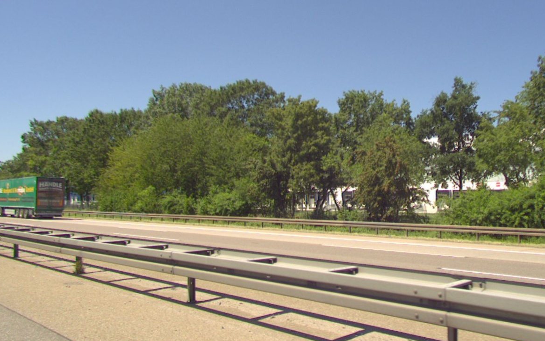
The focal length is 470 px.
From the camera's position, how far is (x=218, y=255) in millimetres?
13626

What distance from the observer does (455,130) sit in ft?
129

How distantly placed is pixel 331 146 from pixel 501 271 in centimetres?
2458

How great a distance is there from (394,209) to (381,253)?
13.7 m

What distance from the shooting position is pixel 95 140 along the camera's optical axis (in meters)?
83.5

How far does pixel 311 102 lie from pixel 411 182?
10.3 metres

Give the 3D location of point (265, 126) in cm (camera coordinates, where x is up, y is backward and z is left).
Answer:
(516, -5797, 75)

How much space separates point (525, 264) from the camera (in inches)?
484

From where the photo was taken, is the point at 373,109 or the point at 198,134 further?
the point at 198,134

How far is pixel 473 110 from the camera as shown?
41.2m

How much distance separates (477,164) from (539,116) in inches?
286

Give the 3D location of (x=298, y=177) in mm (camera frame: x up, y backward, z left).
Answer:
(-516, -32940, -1913)

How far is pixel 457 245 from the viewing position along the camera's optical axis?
1996cm

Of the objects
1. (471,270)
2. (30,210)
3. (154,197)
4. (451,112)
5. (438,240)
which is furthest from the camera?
(154,197)

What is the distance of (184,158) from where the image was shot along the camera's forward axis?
157 feet

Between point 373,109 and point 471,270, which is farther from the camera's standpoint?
point 373,109

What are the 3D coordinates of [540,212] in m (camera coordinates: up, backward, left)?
(-1.96, -21.60, -13.16)

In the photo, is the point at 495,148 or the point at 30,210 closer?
the point at 495,148

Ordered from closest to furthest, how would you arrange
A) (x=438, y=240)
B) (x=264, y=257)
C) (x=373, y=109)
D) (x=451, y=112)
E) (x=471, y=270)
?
(x=471, y=270), (x=264, y=257), (x=438, y=240), (x=451, y=112), (x=373, y=109)

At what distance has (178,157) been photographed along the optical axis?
48.3 m

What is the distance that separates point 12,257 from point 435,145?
3512 centimetres

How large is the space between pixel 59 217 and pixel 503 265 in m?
42.8

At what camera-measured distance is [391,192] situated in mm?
30351
